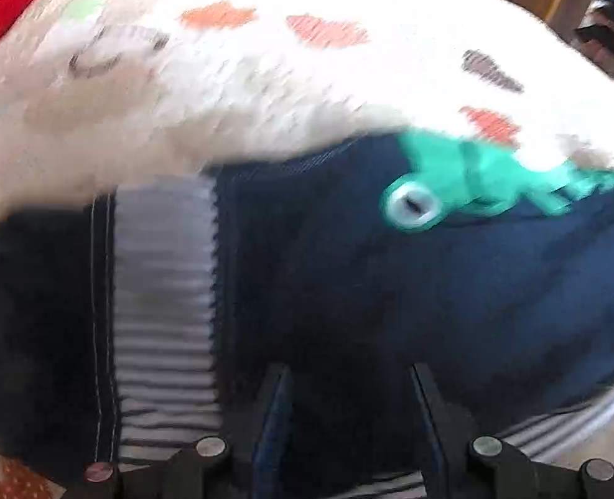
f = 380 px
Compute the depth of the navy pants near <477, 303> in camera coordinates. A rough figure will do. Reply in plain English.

Approximately 16 centimeters.

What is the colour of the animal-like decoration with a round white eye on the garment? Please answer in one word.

Green

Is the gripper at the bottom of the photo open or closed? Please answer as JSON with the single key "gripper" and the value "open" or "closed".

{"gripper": "open"}

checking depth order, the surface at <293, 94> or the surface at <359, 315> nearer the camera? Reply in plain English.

the surface at <359, 315>

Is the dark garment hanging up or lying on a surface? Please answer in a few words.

Lying on a surface

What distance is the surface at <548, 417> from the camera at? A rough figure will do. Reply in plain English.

The camera is 13 centimeters from the surface at <548, 417>.

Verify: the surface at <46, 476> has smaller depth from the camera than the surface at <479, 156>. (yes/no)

Yes.

